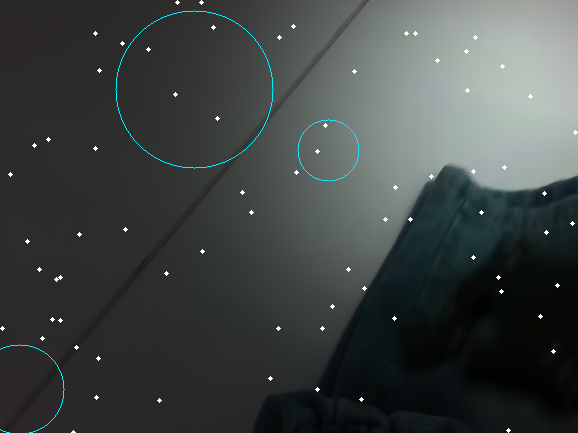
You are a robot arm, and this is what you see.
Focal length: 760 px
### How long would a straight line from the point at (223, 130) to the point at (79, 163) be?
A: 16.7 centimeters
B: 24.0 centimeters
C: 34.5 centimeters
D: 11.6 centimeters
D: 11.6 centimeters

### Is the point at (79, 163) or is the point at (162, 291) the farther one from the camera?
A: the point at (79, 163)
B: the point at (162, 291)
A: the point at (79, 163)

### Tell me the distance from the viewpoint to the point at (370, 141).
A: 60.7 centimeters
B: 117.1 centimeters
A: 60.7 centimeters

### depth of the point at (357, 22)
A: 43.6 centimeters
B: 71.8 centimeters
B: 71.8 centimeters

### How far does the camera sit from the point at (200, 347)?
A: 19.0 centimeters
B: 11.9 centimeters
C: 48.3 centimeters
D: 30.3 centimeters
C: 48.3 centimeters

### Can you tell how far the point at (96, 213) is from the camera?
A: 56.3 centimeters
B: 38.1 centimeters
A: 56.3 centimeters

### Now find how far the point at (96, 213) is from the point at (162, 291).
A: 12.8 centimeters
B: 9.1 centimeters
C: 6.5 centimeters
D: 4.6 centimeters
B: 9.1 centimeters

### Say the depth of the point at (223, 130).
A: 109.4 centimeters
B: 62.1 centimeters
B: 62.1 centimeters

